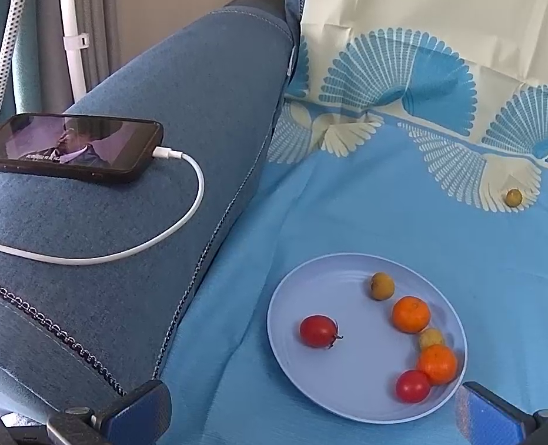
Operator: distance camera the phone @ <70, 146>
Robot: Roughly 31.3 cm from the viewpoint.
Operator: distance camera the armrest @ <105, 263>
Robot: Roughly 26.8 cm from the viewpoint.
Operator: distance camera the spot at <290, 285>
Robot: Roughly 41.7 cm from the viewpoint.
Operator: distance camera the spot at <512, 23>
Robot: Roughly 57.7 cm from the viewpoint.
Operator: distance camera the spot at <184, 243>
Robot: Roughly 36.4 cm from the viewpoint.
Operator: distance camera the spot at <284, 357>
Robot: Roughly 36.7 cm from the viewpoint.
